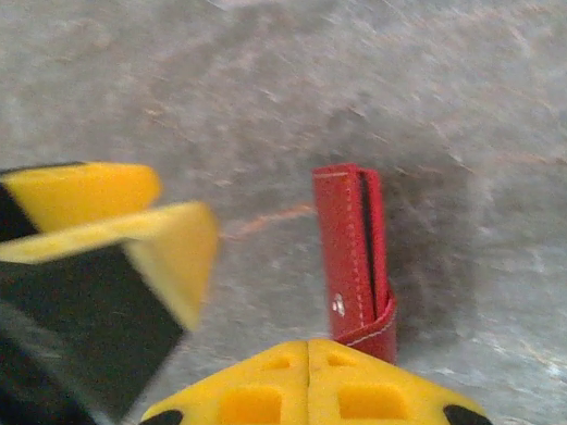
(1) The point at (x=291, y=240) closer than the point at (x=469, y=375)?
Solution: No.
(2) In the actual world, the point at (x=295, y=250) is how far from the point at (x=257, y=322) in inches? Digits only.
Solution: 2.2
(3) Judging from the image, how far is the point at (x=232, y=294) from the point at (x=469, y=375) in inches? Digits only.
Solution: 5.4
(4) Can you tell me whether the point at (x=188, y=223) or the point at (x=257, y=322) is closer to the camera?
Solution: point at (x=188, y=223)
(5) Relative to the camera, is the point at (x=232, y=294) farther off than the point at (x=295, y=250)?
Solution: Yes.
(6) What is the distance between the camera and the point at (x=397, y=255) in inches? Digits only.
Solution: 7.6
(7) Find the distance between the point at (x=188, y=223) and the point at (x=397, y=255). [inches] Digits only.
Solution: 3.9
